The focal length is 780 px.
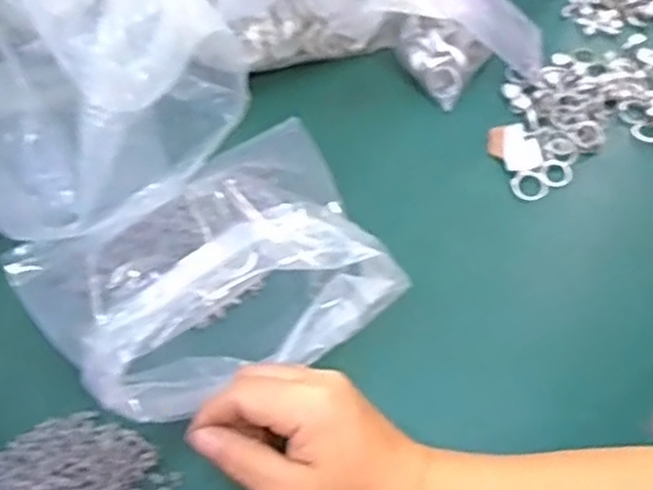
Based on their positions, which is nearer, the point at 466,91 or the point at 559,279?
the point at 559,279

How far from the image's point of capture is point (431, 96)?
1.886 ft

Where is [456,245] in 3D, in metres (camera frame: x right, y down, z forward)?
(0.085, 0.000, 0.505)

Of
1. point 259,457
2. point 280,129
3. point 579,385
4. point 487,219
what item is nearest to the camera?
point 259,457

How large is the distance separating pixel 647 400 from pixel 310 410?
19.8 cm

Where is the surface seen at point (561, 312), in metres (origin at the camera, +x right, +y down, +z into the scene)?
(0.143, 0.041, 0.469)

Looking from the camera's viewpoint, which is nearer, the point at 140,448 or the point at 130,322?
the point at 130,322

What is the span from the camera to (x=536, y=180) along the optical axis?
1.715 ft

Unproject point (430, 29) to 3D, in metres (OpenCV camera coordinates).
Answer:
(0.078, -0.163, 0.586)

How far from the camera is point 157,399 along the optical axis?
1.325 ft

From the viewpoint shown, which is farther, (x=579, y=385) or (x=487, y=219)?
(x=487, y=219)

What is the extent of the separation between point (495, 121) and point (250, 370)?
0.898 ft

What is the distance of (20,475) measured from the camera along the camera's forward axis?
43.6cm

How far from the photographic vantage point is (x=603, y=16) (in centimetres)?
60.6

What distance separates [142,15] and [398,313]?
26.8cm

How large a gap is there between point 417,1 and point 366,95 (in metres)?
0.088

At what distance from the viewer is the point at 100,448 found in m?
0.444

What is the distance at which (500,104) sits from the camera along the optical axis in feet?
1.850

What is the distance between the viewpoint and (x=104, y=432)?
453 mm

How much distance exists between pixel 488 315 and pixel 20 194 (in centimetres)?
30.8

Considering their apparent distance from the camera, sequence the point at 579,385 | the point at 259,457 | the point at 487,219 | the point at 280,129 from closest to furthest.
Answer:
1. the point at 259,457
2. the point at 579,385
3. the point at 487,219
4. the point at 280,129

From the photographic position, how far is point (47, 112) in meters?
0.558
